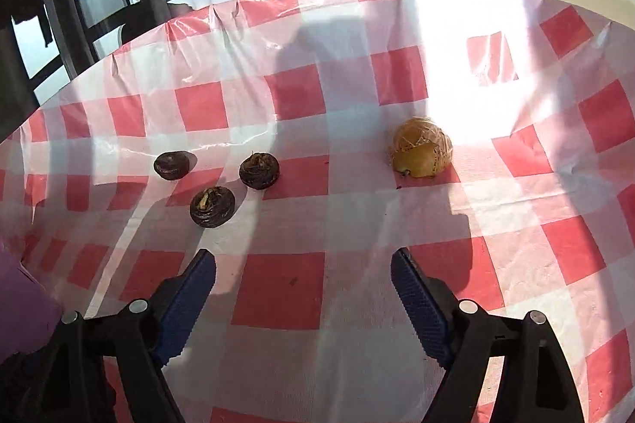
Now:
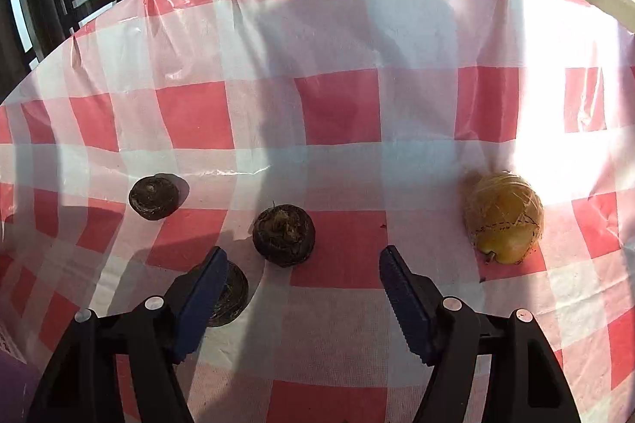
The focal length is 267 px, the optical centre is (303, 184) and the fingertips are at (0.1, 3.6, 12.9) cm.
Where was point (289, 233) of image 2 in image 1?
[260, 164]
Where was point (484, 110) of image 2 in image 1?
[397, 80]
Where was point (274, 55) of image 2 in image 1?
[250, 62]
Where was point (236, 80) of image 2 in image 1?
[228, 80]
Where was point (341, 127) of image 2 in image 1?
[297, 105]
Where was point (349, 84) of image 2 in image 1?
[299, 76]
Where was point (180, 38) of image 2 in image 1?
[191, 55]
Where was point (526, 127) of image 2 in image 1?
[434, 86]
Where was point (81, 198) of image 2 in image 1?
[111, 177]
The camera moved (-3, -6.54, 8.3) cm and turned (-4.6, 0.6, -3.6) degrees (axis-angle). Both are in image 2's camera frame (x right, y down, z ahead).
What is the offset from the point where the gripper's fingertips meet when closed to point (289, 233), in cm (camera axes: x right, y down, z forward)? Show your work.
Same point in image 1: (260, 164)
Lens distortion: small
With the camera's turn undone = (260, 164) rotated by (4.6, -0.6, 3.6) degrees = (259, 139)
Parallax in y = 139 - 233 = -94 px
Pixels from centre = 139 - 184 = -45 px
Depth = (focal length * move down - pixels from centre * move ahead) / parallax = (267 * (-6.54) - (-45) * 8.3) / (-94) = (-1746.18 - (-373.5)) / (-94) = -1372.68 / (-94) = 14.6 cm
Right of the camera = (x - centre x) * depth / focal length = (289 - 303) * 14.6 / 267 = -0.8 cm
Down from the camera = (y - centre y) * depth / focal length = (233 - 184) * 14.6 / 267 = 2.7 cm
Offset = (right, down, depth) - fingertips = (-0.8, 2.7, 14.6) - (0.1, 3.6, 12.9) = (-0.9, -0.9, 1.7) cm
Between the fingers? no
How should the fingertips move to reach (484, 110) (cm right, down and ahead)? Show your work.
Same point in image 1: (397, 80)
Lens distortion: too large to triangulate
Depth by eye: about 15.3 cm
Right of the camera: about 12.9 cm
Down from the camera: about -5.3 cm
Offset = (right, down, depth) - fingertips = (12.9, -5.3, 15.3) - (0.1, 3.6, 12.9) = (12.8, -8.9, 2.4) cm
Between the fingers? no
